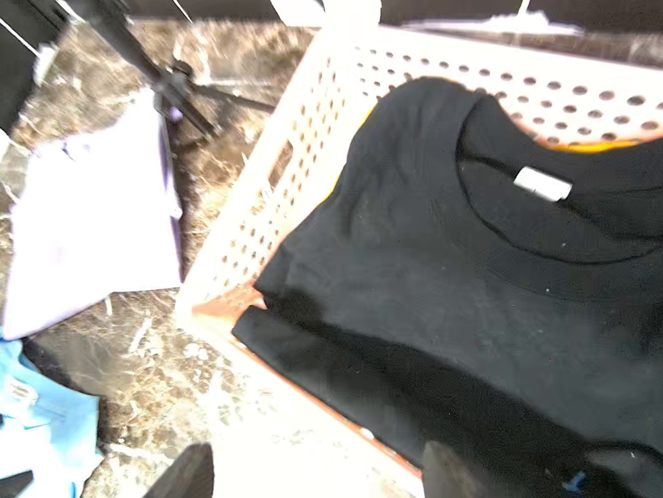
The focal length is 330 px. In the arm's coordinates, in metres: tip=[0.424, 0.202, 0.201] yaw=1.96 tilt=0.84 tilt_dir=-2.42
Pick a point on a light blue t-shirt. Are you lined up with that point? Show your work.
Light blue t-shirt: pixel (44, 439)
Going straight down, the gripper lands at: (375, 421)
Gap right in the picture ≈ -0.363 m
Gap up in the picture ≈ -0.038 m
Picture right, in the arm's axes = (cos(yaw), sin(yaw)) = (cos(1.96), sin(1.96)) = (-0.379, 0.925)
Picture up, in the arm's axes = (-sin(yaw), cos(yaw)) = (-0.925, -0.379)
Move = gap right × picture right + gap up × picture up = -0.363 × (-0.379, 0.925) + (-0.038) × (-0.925, -0.379) = (0.173, -0.321) m
Target = tip + move = (0.424, 0.202) + (0.173, -0.321) = (0.597, -0.119) m
Distance to move = √(0.173² + (-0.321)²) = 0.365 m
Lined up (within 0.02 m)? 0.365 ≥ 0.02, so no
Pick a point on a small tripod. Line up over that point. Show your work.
Small tripod: pixel (172, 82)
Going straight down, the gripper lands at: (375, 421)
Gap right in the picture ≈ -0.171 m
Gap up in the picture ≈ 0.261 m
Picture right, in the arm's axes = (cos(yaw), sin(yaw)) = (cos(1.96), sin(1.96)) = (-0.379, 0.925)
Picture up, in the arm's axes = (-sin(yaw), cos(yaw)) = (-0.925, -0.379)
Move = gap right × picture right + gap up × picture up = -0.171 × (-0.379, 0.925) + 0.261 × (-0.925, -0.379) = (-0.177, -0.257) m
Target = tip + move = (0.424, 0.202) + (-0.177, -0.257) = (0.247, -0.055) m
Distance to move = √((-0.177)² + (-0.257)²) = 0.312 m
Lined up before moving (within 0.02 m)? 0.312 ≥ 0.02, so no
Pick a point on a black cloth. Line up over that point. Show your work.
Black cloth: pixel (567, 337)
Going straight down, the gripper lands at: (375, 421)
Gap right in the picture ≈ 0.111 m
Gap up in the picture ≈ 0.045 m
Picture right, in the arm's axes = (cos(yaw), sin(yaw)) = (cos(1.96), sin(1.96)) = (-0.379, 0.925)
Picture up, in the arm's axes = (-sin(yaw), cos(yaw)) = (-0.925, -0.379)
Move = gap right × picture right + gap up × picture up = 0.111 × (-0.379, 0.925) + 0.045 × (-0.925, -0.379) = (-0.084, 0.086) m
Target = tip + move = (0.424, 0.202) + (-0.084, 0.086) = (0.340, 0.288) m
Distance to move = √((-0.084)² + 0.086²) = 0.120 m
Lined up before moving (within 0.02 m)? 0.120 ≥ 0.02, so no
